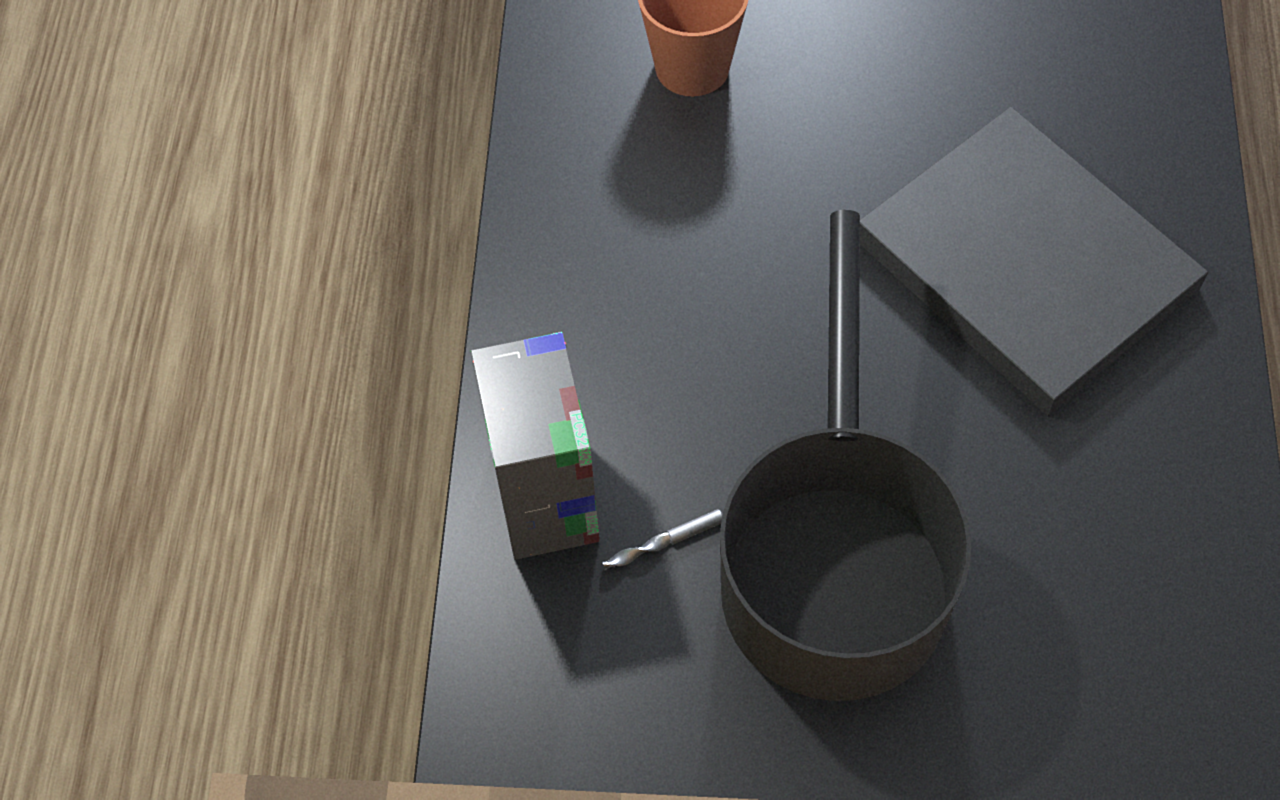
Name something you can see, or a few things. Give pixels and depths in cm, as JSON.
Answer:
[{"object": "pot", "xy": [841, 536], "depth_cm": 130.9}, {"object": "box", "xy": [538, 444], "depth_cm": 117.9}]

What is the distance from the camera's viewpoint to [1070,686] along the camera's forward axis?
125.5cm

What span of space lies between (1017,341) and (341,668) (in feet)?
3.34

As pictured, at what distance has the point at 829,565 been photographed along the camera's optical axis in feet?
4.26

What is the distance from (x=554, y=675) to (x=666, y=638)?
8.4 cm

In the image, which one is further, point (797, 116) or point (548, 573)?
point (797, 116)

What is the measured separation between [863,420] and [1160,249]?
0.27 m

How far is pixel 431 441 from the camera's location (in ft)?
7.24

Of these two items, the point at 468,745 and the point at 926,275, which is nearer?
the point at 468,745

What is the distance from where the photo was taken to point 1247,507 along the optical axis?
131.7 cm

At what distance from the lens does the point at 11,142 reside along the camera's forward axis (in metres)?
2.44

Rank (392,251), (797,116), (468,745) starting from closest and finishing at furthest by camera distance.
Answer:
(468,745) < (797,116) < (392,251)

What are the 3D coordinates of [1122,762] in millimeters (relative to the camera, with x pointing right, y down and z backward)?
(333, 250, -1229)

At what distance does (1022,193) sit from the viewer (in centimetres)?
142.0

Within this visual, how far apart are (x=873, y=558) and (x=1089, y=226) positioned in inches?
12.96

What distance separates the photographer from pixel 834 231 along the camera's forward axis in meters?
1.30

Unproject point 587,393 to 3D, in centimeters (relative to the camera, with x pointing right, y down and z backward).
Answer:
(-4.0, -0.5, -137.4)

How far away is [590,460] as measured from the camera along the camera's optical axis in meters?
1.19
